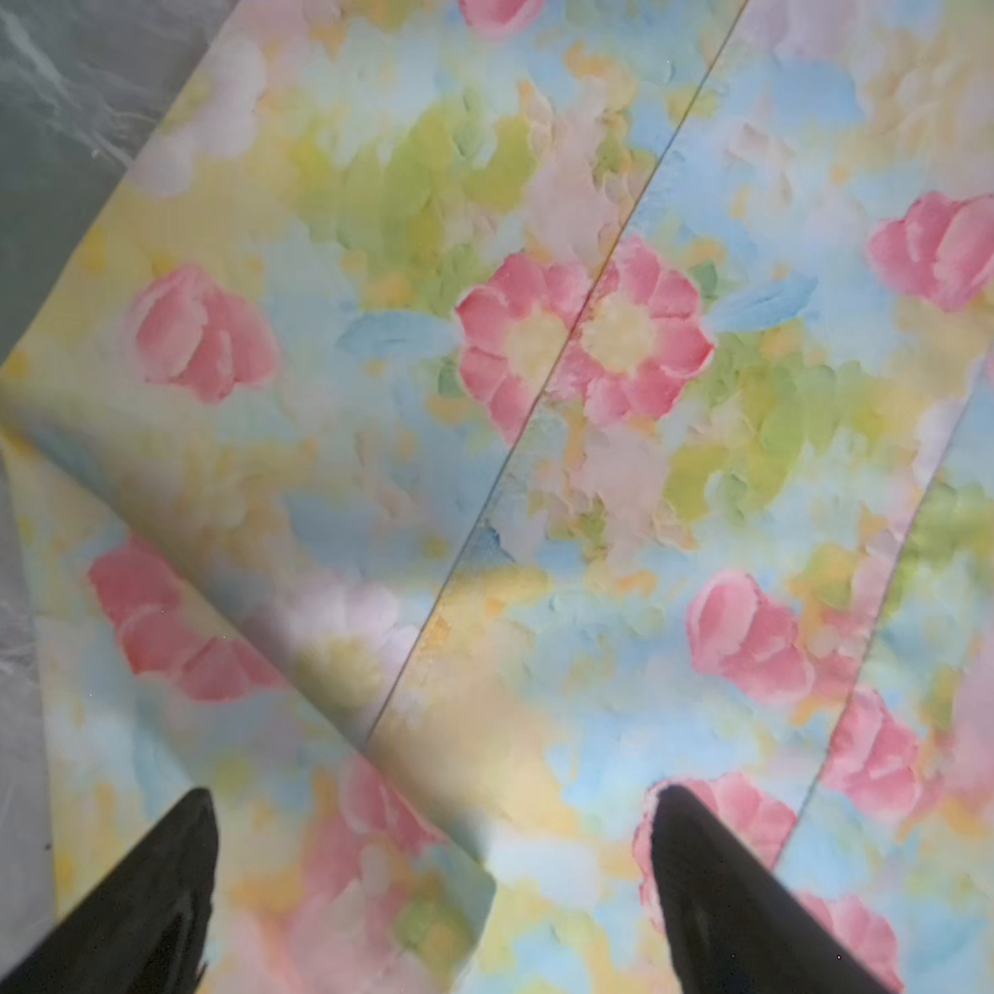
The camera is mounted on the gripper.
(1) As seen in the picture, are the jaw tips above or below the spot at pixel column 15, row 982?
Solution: above
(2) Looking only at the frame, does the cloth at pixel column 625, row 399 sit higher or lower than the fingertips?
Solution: higher
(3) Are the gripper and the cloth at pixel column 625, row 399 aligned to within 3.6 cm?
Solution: no
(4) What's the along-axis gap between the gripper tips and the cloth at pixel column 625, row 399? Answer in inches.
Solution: 3.5 in
